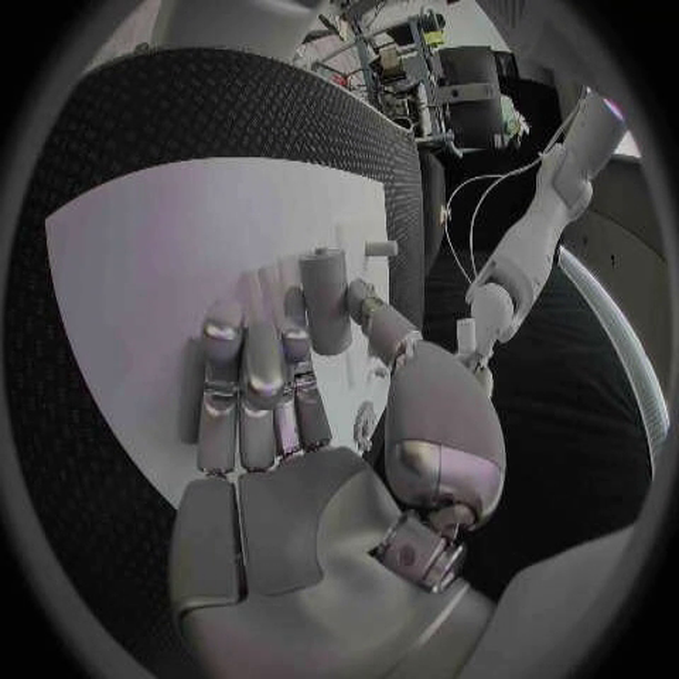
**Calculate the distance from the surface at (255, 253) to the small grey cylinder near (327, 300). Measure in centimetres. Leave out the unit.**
5.8

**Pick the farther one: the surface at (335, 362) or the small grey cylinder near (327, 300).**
surface at (335, 362)

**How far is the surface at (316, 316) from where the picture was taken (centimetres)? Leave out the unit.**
13.4

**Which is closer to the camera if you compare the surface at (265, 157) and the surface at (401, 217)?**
surface at (265, 157)

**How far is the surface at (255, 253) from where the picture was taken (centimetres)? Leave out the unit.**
12.2

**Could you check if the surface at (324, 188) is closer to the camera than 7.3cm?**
No.

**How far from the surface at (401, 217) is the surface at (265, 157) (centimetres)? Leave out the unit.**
33.8

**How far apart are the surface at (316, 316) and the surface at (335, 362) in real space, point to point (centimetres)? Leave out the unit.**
9.7

